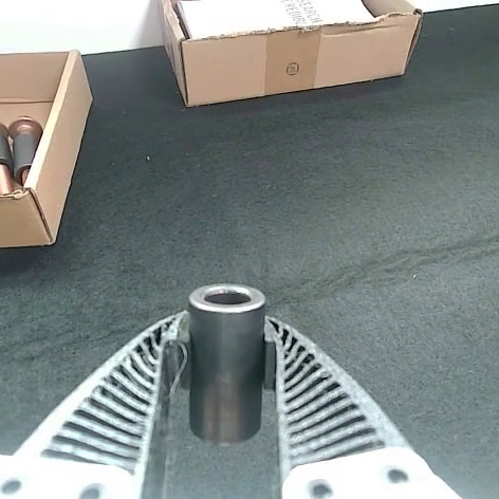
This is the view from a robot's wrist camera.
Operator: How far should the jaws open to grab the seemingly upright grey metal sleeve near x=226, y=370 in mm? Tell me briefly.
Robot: The seemingly upright grey metal sleeve near x=226, y=370: about 18 millimetres.
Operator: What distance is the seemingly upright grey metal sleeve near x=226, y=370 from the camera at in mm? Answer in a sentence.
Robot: It's roughly 117 millimetres from the lens.
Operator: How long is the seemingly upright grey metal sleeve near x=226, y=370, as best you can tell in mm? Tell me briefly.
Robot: 40 millimetres, roughly.
